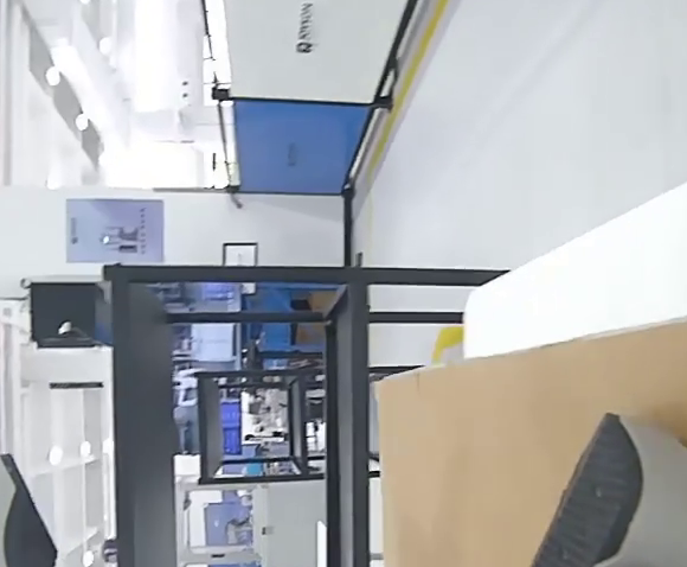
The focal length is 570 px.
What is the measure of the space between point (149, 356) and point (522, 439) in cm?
77.7

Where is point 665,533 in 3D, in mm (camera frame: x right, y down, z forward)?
(45, 35, 76)

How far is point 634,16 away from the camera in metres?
1.501

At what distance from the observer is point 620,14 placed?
1557mm

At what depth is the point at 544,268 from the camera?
0.527 m

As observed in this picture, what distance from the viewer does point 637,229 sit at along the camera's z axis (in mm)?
393

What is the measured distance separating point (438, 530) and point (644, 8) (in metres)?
1.590

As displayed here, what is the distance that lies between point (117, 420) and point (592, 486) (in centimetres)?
75.1

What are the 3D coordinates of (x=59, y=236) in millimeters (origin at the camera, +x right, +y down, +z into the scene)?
(-1766, -257, 3539)

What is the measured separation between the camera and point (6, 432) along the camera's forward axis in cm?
466.8

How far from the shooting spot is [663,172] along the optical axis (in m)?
1.346

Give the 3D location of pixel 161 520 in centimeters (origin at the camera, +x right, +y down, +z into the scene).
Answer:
(-28.9, 37.2, 83.0)

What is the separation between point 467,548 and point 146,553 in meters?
0.704

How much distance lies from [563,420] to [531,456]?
0.061ft

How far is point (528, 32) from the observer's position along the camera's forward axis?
6.761ft

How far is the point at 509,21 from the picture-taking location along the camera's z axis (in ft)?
7.320

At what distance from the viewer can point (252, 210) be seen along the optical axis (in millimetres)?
4126
